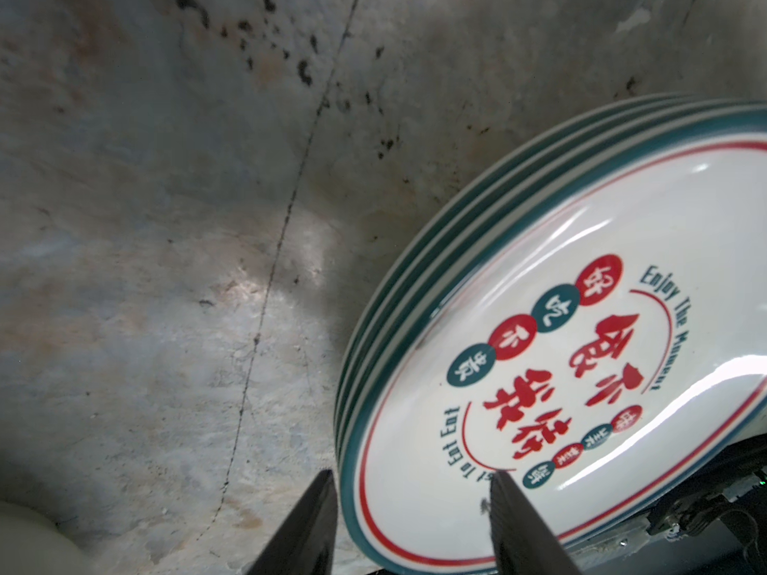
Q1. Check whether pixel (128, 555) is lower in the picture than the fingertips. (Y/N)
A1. Y

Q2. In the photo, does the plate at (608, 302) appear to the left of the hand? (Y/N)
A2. N

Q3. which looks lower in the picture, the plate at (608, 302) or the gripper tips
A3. the gripper tips

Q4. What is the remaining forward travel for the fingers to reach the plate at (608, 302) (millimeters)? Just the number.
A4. 47

